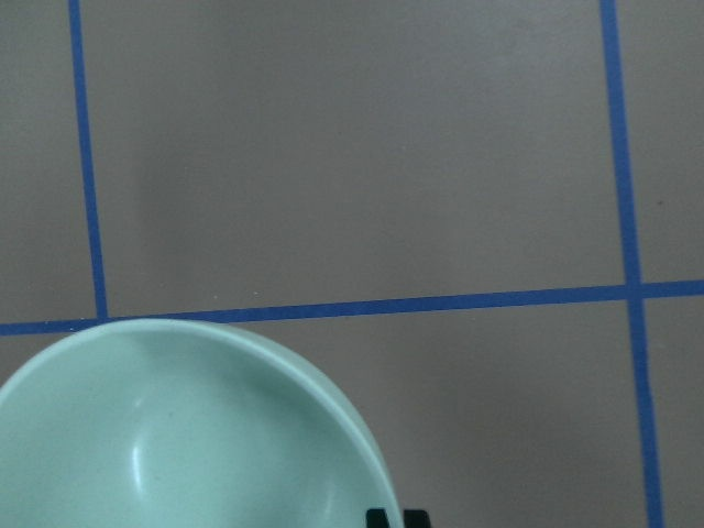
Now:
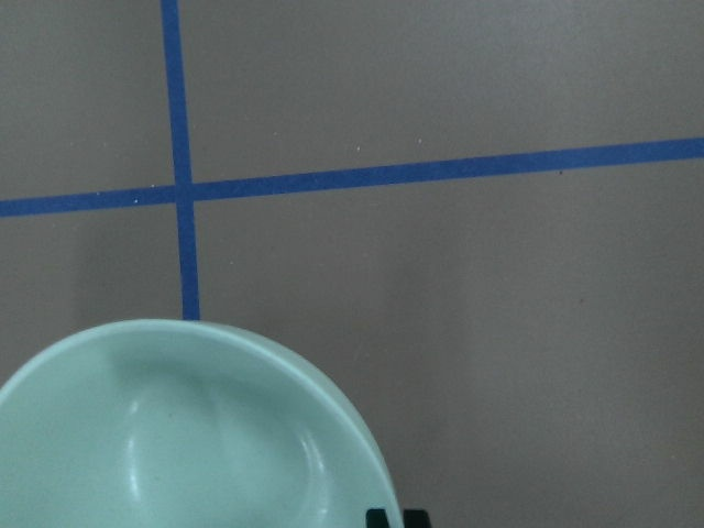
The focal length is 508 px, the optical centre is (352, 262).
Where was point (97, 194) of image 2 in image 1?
[45, 323]
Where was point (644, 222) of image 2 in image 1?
[400, 353]
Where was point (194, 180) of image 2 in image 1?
[108, 316]
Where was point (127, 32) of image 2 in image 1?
[62, 211]
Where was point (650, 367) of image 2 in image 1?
[406, 453]
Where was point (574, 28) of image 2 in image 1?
[353, 218]
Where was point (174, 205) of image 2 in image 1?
hidden
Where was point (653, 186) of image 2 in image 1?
[406, 329]
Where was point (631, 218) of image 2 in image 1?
[392, 350]
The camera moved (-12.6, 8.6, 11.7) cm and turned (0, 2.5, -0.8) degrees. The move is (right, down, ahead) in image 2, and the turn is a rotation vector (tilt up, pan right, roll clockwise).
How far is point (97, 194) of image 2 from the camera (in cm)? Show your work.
Same point in image 1: (45, 323)
Lens distortion: small
With the camera's turn undone = (45, 323) rotated by (0, -2.5, 0.8) degrees = (13, 320)
Shift in y = 320 - 194 = 126 px
Pixels from centre = 320 - 262 = 58 px
Depth = (focal length * move down - pixels from centre * move ahead) / shift = (508 * 8.6 - 58 * 11.7) / 126 = (4368.8 - 678.6) / 126 = 3690.2 / 126 = 29.3 cm
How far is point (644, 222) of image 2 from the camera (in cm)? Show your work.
Same point in image 1: (400, 353)
Lens distortion: small
With the camera's turn undone = (400, 353) rotated by (0, -2.5, 0.8) degrees = (376, 353)
Shift in x = 376 - 644 = -268 px
Pixels from centre = 376 - 352 = 24 px
Depth = (focal length * move right - pixels from centre * move ahead) / shift = (508 * (-12.6) - 24 * 11.7) / (-268) = (-6400.8 - 280.8) / (-268) = -6681.6 / (-268) = 24.9 cm
